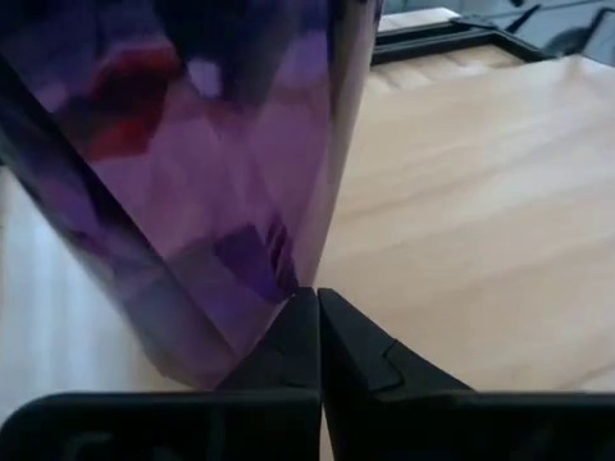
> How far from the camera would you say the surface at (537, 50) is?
67.4 centimeters
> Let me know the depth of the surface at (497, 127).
25.8 centimeters
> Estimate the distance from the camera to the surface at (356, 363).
6.9 centimeters
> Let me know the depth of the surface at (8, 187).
20.1 centimeters
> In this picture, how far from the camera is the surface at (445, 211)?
20.3 centimeters
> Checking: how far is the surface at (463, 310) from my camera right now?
16.3 centimeters
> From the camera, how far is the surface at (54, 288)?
16.2 centimeters
